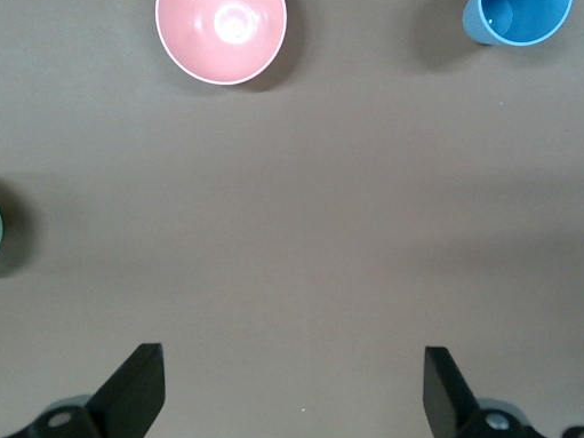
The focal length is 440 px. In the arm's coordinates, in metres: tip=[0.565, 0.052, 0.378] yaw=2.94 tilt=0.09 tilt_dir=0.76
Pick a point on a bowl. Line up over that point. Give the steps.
Bowl: at (222, 5)
Where the gripper would land: (331, 185)
Gap right in the image ≈ -0.120 m
Gap up in the image ≈ 0.207 m
Image right, in the arm's axes = (cos(yaw), sin(yaw)) = (cos(2.94), sin(2.94)) = (-0.980, 0.200)
Image up, in the arm's axes = (-sin(yaw), cos(yaw)) = (-0.200, -0.980)
Move = gap right × image right + gap up × image up = -0.120 × (-0.980, 0.200) + 0.207 × (-0.200, -0.980) = (0.076, -0.227) m
New position = tip + move = (0.565, 0.052) + (0.076, -0.227) = (0.641, -0.175) m
Length of the move = √(0.076² + (-0.227)²) = 0.239 m
Lined up before moving (within 0.02 m)? 0.239 ≥ 0.02, so no
